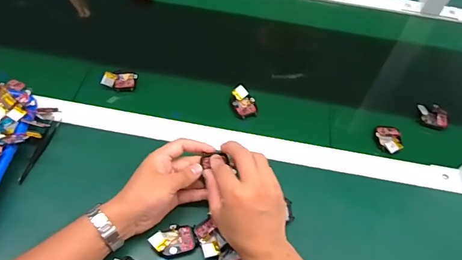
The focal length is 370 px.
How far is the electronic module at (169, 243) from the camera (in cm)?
46.8
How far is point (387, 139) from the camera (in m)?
0.577
